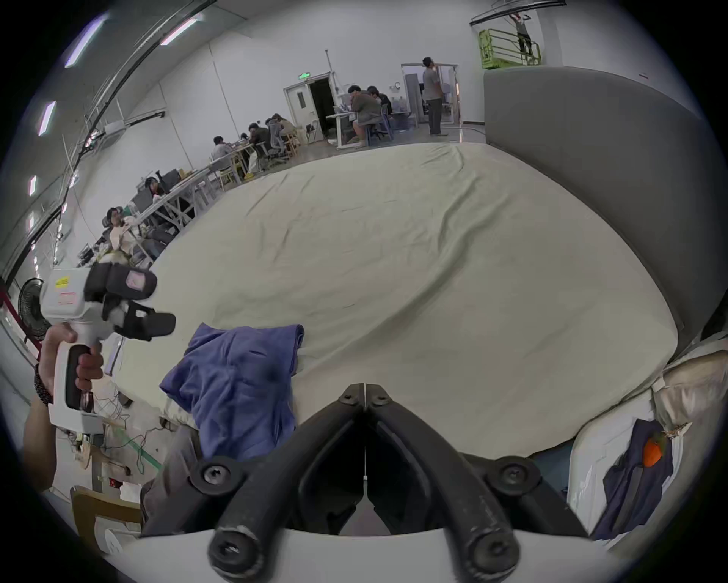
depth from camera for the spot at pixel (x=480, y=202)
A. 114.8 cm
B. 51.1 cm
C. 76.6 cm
B. 51.1 cm

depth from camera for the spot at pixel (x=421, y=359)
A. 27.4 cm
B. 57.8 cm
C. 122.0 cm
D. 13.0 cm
A. 27.4 cm

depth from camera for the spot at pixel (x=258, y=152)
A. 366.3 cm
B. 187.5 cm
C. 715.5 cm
A. 366.3 cm

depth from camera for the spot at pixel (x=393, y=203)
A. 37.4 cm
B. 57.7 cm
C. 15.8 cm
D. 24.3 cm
B. 57.7 cm

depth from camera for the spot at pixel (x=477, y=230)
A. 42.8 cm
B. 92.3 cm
A. 42.8 cm

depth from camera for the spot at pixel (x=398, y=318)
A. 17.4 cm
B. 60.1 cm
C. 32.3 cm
C. 32.3 cm

